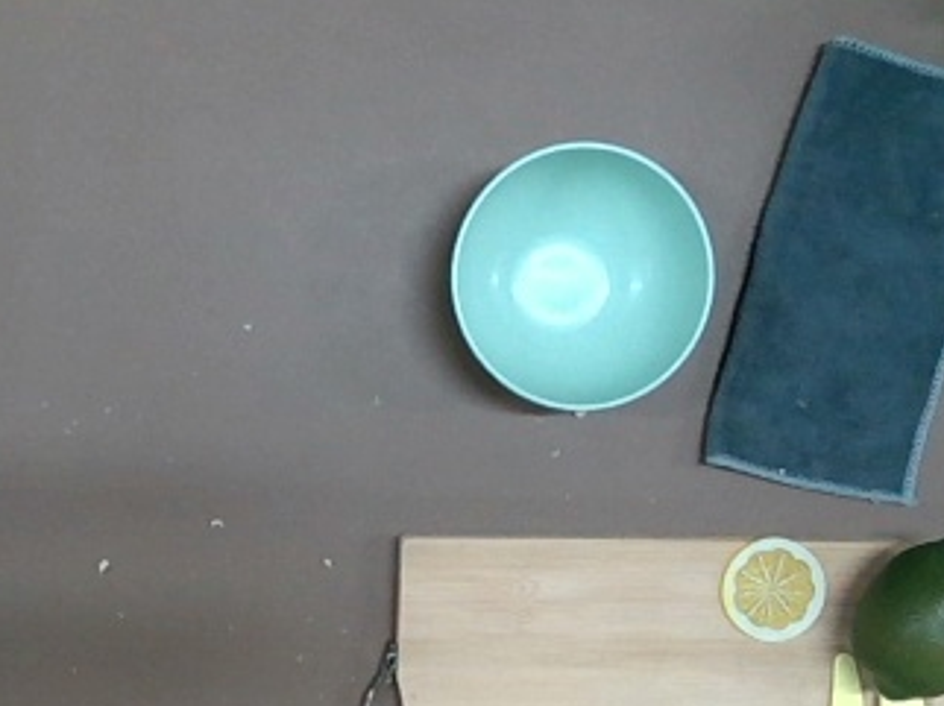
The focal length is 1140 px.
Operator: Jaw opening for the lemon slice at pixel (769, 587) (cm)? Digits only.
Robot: 5.8
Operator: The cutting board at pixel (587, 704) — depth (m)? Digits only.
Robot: 0.629
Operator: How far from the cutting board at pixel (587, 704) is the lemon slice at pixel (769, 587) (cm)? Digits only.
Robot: 12.0
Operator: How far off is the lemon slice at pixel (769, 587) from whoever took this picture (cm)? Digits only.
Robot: 62.6
